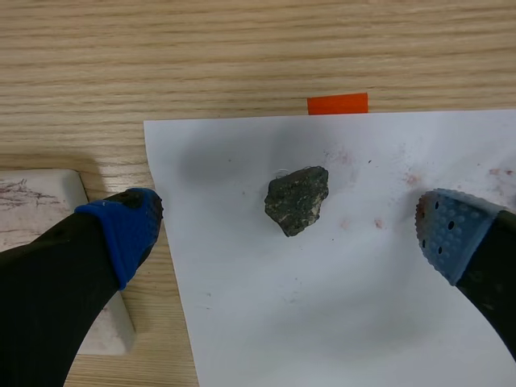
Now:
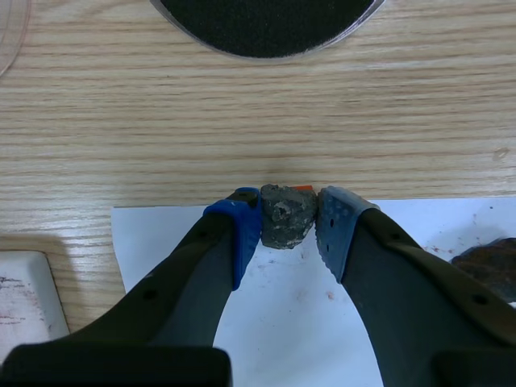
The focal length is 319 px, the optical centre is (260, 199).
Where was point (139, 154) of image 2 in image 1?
[172, 57]
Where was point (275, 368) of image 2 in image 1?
[313, 299]
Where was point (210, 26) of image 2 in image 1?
out of view
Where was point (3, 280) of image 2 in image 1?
[39, 196]
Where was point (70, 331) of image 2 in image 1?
hidden
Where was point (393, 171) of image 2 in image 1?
[468, 74]
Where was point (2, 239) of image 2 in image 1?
[36, 156]
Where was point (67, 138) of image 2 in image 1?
[93, 39]
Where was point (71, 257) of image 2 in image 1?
[104, 177]
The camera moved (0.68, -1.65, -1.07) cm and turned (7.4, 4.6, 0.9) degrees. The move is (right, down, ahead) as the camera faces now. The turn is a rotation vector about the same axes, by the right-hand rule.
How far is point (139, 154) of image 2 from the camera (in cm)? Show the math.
In image 1: (172, 57)
Lens distortion: small
With the camera's turn undone = (172, 57) rotated by (-7.4, -4.6, -0.9) degrees = (147, 103)
Parallax in y = 103 - 154 = -51 px
Pixels from centre = 103 - 199 = -96 px
Depth = (focal length * move down - pixels from centre * move ahead) / parallax = (319 * (-1.65) - (-96) * (-1.07)) / (-51) = (-526.35 - 102.72) / (-51) = -629.07 / (-51) = 12.3 cm
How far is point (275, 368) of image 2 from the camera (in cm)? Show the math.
In image 1: (313, 299)
Lens distortion: small
With the camera's turn undone = (313, 299) rotated by (-7.4, -4.6, -0.9) degrees = (291, 344)
Parallax in y = 344 - 368 = -24 px
Pixels from centre = 344 - 199 = 145 px
Depth = (focal length * move down - pixels from centre * move ahead) / parallax = (319 * (-1.65) - 145 * (-1.07)) / (-24) = (-526.35 - (-155.15)) / (-24) = -371.2 / (-24) = 15.5 cm
